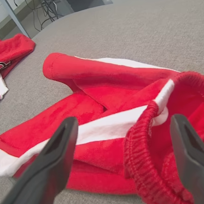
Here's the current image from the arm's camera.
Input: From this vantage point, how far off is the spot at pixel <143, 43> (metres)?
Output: 0.313
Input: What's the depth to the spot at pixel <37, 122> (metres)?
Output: 0.287
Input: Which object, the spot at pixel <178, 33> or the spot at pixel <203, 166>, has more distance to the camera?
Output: spot at pixel <178, 33>
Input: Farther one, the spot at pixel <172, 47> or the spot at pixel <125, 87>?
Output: spot at pixel <172, 47>
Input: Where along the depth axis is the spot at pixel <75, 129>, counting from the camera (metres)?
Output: 0.100
